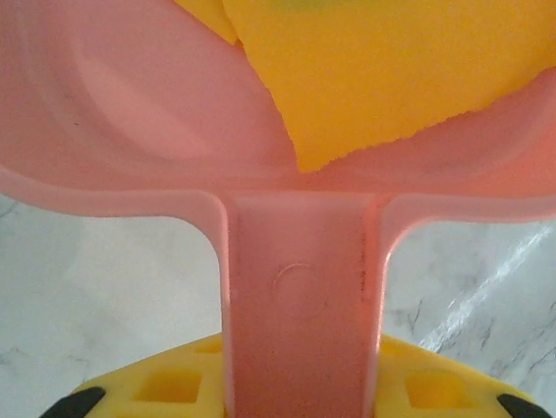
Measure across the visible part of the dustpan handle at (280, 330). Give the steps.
Real size ~ 2.6 cm
Edge pixels: (223, 330), (379, 330)
Apparent size = 379 - 223 = 156 px
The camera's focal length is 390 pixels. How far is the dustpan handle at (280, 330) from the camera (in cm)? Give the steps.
Depth = focal length * real size / apparent size = 390 * 2.6 / 156 = 6.5 cm
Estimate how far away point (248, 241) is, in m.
0.061
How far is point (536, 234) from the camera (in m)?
0.199
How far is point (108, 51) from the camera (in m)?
0.085
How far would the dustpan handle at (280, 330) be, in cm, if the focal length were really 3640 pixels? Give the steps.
Depth = focal length * real size / apparent size = 3640 * 2.6 / 156 = 60.7 cm
